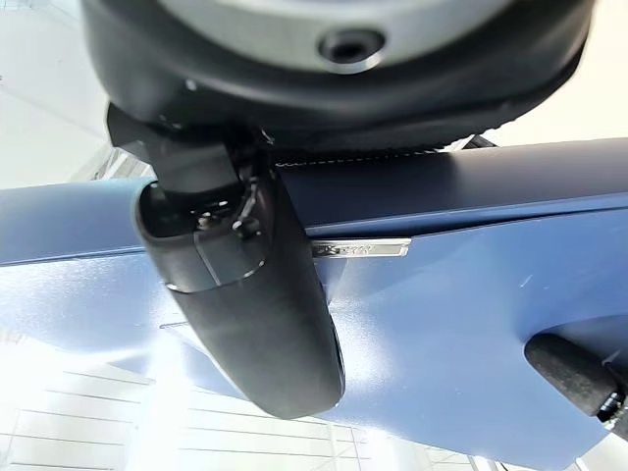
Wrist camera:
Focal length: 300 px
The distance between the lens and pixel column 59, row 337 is 12.5 cm.
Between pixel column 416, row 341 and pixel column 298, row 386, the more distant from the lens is pixel column 416, row 341.
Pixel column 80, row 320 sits 12.0 cm from the camera.
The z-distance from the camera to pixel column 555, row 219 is 8.9 cm.
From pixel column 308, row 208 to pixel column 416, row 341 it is 8.2 cm.
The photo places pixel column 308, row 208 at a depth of 8.8 cm.
